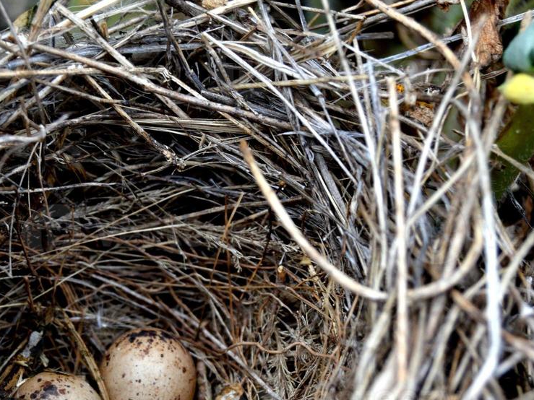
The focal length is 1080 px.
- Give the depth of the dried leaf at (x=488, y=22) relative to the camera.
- ~178 mm
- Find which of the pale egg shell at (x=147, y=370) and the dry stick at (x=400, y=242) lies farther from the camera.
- the pale egg shell
